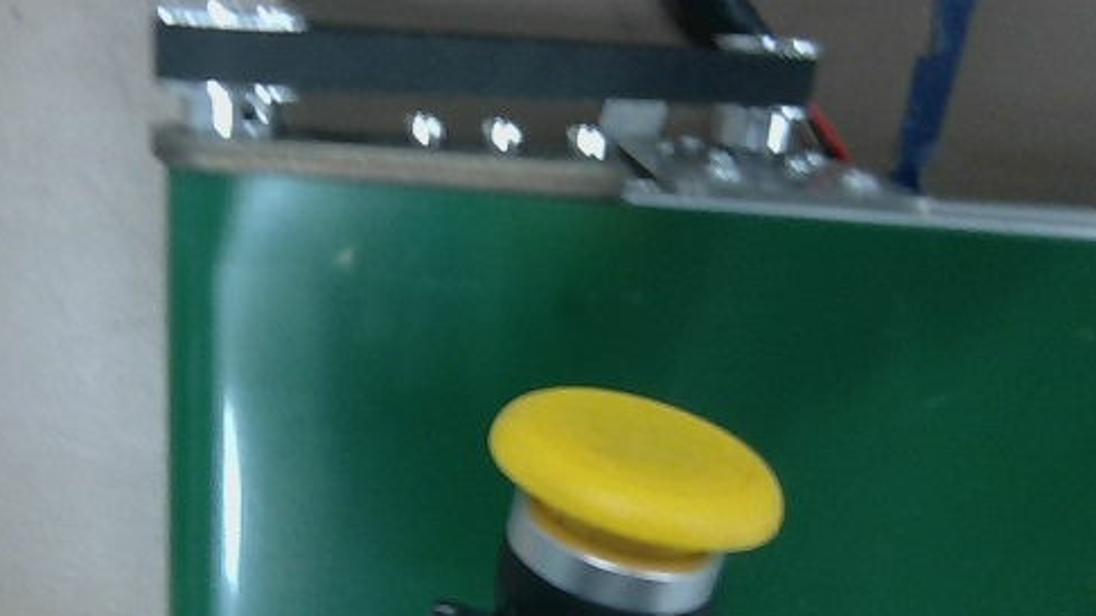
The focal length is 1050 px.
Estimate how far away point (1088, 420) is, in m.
0.194
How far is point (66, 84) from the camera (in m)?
0.242
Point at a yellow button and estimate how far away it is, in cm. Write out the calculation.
Pixel: (646, 484)
Edges: (493, 433), (777, 527)
Apparent span = √((777 - 493)² + (527 - 433)²) = 299 px
Physical span ≈ 4.2 cm
Distance = focal length · physical span / apparent span = 1050 · 4.2 / 299 = 14.7 cm
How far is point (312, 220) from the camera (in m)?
0.180
